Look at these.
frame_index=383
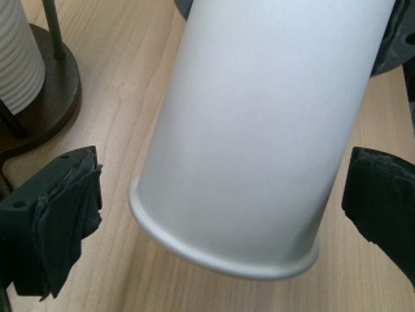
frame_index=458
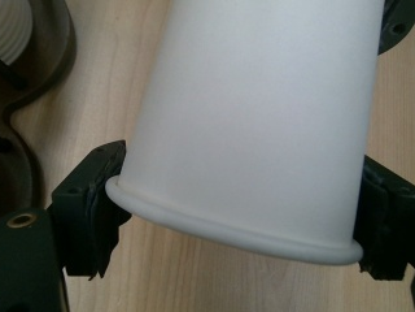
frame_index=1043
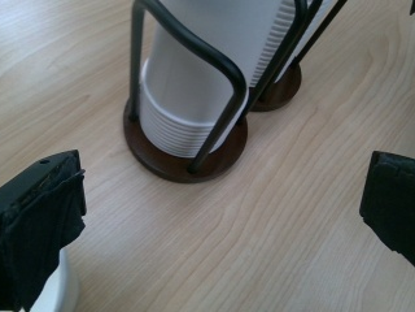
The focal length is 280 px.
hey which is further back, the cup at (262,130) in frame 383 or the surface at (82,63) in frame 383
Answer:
the surface at (82,63) in frame 383
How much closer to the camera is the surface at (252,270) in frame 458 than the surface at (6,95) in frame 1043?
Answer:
5 centimetres
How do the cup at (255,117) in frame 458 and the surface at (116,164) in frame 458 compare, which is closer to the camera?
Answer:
the cup at (255,117) in frame 458
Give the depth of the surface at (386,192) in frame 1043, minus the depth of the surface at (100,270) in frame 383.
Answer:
-8 centimetres
